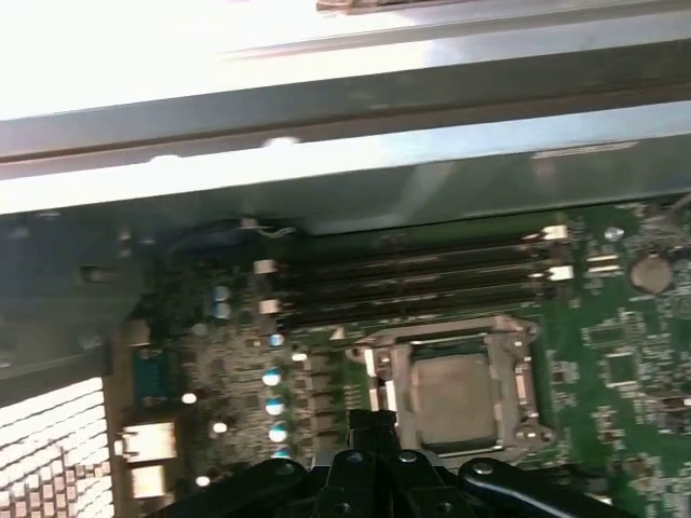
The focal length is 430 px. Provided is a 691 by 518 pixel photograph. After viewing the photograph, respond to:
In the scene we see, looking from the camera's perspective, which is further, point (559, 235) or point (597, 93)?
point (559, 235)

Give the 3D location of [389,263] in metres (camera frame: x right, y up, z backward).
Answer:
(0.025, 0.000, -0.230)

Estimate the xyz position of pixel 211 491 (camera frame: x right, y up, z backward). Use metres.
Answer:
(-0.030, -0.052, -0.097)

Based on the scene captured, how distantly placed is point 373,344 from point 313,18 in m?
0.201

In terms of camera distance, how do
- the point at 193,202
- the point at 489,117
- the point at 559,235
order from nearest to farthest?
1. the point at 489,117
2. the point at 193,202
3. the point at 559,235

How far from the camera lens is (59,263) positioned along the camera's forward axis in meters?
0.131

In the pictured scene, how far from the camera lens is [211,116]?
3.27 inches

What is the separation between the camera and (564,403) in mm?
225

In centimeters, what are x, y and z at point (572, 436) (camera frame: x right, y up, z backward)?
(12.1, -9.1, -22.4)

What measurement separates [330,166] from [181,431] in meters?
0.179

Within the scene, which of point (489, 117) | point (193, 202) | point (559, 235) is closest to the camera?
point (489, 117)

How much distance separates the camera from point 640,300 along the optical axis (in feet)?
0.749

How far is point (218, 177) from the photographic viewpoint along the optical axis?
8.4 centimetres

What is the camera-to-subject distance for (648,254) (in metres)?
0.225

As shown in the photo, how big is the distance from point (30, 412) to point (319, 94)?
151 millimetres

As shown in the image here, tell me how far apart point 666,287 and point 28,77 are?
15.30 inches

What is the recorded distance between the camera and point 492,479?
0.335 feet

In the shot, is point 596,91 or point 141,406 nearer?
point 596,91

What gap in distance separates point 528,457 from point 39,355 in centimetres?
22.5

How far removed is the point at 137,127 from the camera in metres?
0.083

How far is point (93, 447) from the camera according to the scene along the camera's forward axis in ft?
0.596

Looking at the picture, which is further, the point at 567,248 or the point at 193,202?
the point at 567,248

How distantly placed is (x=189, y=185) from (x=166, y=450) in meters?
0.161
